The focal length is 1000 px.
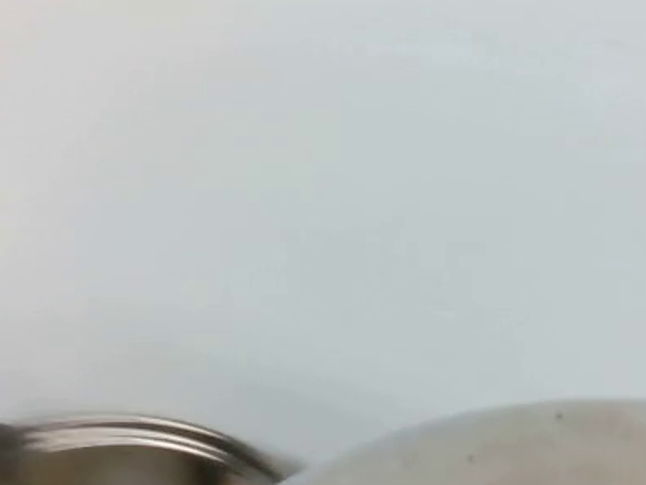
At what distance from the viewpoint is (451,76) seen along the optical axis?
42.2cm

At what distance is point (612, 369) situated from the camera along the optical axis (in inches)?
16.84

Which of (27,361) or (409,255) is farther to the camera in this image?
(27,361)

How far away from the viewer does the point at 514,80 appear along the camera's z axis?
406 mm

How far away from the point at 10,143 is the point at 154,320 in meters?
0.13

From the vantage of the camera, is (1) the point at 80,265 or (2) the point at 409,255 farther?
(1) the point at 80,265

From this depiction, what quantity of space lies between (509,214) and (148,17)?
20.9 centimetres

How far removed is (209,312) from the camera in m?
0.57

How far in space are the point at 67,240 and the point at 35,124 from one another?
7.3 cm

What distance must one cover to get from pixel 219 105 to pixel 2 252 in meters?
0.24

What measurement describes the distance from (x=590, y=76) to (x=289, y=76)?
0.15 metres

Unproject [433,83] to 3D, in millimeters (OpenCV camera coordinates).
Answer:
(46, -67, 428)

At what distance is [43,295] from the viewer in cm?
65.9

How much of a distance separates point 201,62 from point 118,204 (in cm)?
11.7

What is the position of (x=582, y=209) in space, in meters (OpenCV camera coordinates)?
(0.106, -0.014, 0.408)

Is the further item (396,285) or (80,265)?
(80,265)

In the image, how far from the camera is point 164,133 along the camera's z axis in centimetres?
53.4

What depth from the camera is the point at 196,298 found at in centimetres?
57.4

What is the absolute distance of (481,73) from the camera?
413 mm

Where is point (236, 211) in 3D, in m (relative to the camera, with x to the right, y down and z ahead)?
(-0.045, -0.016, 0.526)

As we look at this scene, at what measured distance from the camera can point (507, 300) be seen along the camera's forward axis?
0.45 meters
